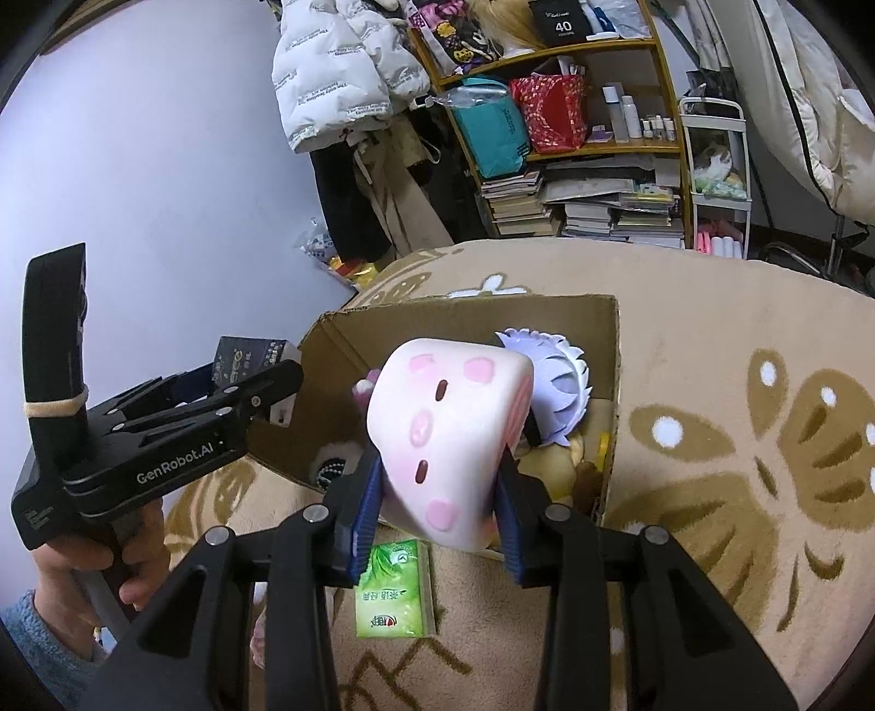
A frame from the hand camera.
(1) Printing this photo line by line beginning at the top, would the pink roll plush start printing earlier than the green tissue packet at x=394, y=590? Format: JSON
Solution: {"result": "yes"}
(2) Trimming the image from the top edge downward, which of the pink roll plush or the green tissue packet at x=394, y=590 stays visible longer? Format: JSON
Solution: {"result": "the green tissue packet"}
